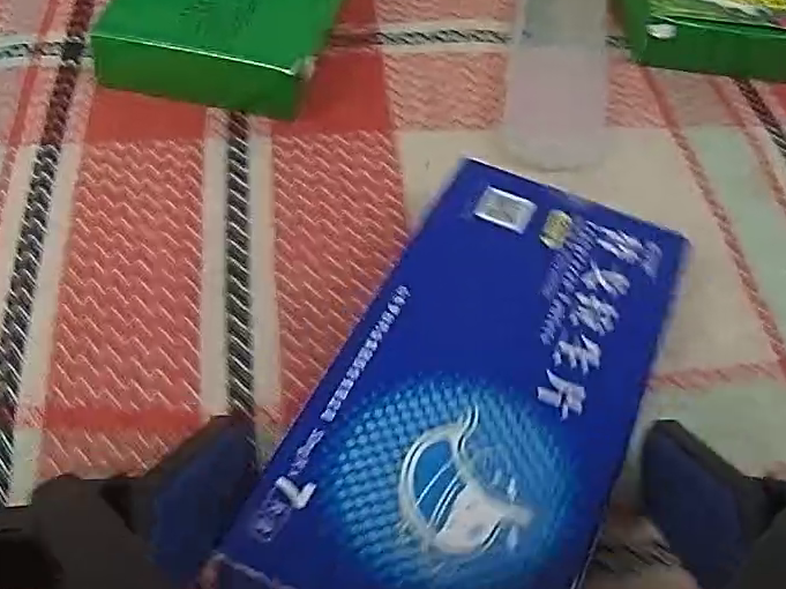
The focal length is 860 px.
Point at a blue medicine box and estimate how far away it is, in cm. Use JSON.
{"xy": [428, 511], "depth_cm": 12.9}
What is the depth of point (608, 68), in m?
0.256
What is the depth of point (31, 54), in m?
0.231
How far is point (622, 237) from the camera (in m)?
0.179
